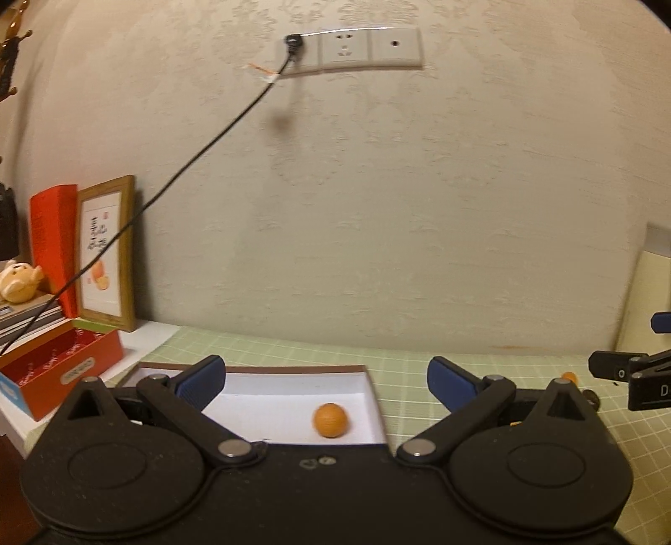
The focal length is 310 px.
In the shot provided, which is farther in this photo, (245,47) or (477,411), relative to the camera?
(245,47)

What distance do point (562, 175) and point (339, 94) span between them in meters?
0.419

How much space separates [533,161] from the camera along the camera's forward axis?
0.421m

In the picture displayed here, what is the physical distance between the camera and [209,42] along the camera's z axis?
0.486 metres

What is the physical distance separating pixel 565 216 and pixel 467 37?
1.194 ft

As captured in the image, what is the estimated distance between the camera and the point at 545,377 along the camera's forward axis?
404 mm

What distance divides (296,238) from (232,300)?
193mm

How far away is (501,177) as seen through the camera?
1.457 ft

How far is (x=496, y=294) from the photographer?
49.6 cm

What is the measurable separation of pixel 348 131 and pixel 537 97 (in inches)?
13.96

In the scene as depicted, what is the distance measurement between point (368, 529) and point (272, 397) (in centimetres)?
39.4

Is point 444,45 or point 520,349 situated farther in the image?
point 520,349

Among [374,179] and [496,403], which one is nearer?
[496,403]

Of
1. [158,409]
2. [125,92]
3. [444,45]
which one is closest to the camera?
[158,409]

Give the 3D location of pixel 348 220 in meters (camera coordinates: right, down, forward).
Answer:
(0.032, -0.108, 0.527)

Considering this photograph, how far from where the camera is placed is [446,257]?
1.649ft

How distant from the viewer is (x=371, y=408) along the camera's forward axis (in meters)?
0.345

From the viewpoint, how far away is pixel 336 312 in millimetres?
575

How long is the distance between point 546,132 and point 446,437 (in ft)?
1.864

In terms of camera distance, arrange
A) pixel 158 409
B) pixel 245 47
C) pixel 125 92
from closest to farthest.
pixel 158 409 → pixel 245 47 → pixel 125 92

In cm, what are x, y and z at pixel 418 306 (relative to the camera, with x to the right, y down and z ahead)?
(15.5, 3.9, 53.6)

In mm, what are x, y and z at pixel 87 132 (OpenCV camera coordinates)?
(-705, -440, 620)

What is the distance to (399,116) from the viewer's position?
0.460 m
